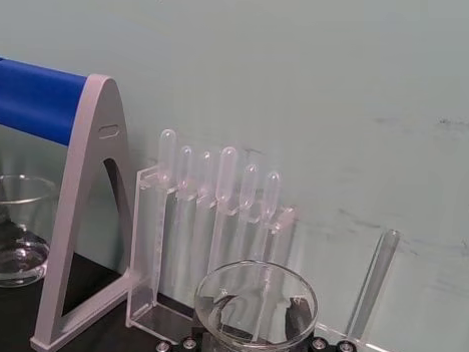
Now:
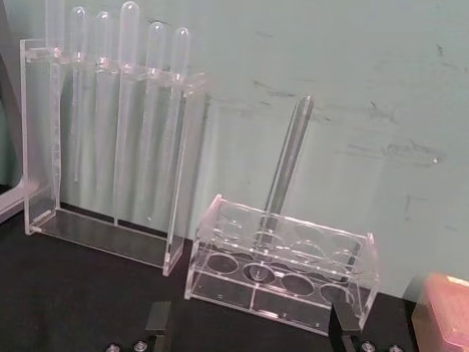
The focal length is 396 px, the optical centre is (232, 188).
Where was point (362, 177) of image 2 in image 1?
[451, 313]
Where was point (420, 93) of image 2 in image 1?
out of view
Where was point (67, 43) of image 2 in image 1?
[174, 174]
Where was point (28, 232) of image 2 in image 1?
[128, 324]
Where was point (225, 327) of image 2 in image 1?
out of view
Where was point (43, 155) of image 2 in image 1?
[147, 258]
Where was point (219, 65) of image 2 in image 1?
[308, 193]
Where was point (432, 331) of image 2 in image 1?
out of view
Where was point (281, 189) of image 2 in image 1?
[363, 312]
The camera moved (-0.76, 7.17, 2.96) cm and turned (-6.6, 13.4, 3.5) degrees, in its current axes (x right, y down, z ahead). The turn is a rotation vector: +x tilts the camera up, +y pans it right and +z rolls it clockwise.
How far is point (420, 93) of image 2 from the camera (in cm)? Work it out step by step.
Same point in image 1: out of view, so can't triangulate
Depth by eye ≈ 33.6 cm
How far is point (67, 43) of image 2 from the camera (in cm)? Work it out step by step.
Same point in image 1: (174, 174)
Lens distortion: small
With the camera's turn undone = (174, 174) rotated by (6.6, -13.4, -3.5) degrees = (71, 132)
Parallax in y = 132 − 43 = 89 px
Pixels from centre = 132 − 188 = -56 px
Depth = (focal length × move down − pixels from centre × move ahead) / parallax = (396 × 7.17 − (-56) × 2.96) / 89 = (2839.32 − (-165.76)) / 89 = 3005.08 / 89 = 33.8 cm
